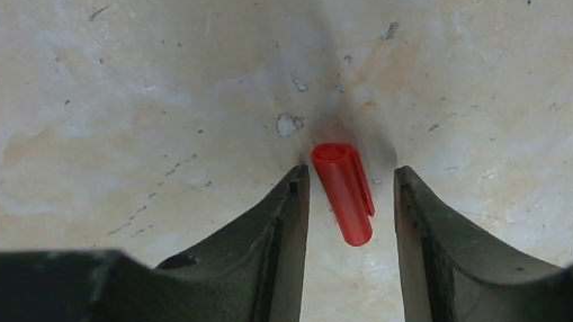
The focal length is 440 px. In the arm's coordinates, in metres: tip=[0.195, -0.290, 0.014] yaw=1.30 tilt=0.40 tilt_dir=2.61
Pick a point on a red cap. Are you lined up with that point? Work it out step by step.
Red cap: pixel (338, 164)
Going straight down, the gripper lands at: (353, 177)
Offset right in the picture: about -0.005 m
Offset up in the picture: about 0.010 m
Picture right, in the arm's axes = (cos(yaw), sin(yaw)) = (cos(1.30), sin(1.30)) = (0.267, 0.964)
Picture up, in the arm's axes = (-sin(yaw), cos(yaw)) = (-0.964, 0.267)
Move = offset right * picture right + offset up * picture up = -0.005 * (0.267, 0.964) + 0.010 * (-0.964, 0.267) = (-0.011, -0.002) m
New position = tip + move = (0.195, -0.290) + (-0.011, -0.002) = (0.184, -0.292) m
Distance to move = sqrt((-0.011)^2 + (-0.002)^2) = 0.011 m
Lined up (within 0.02 m)? 0.011 < 0.02, so yes
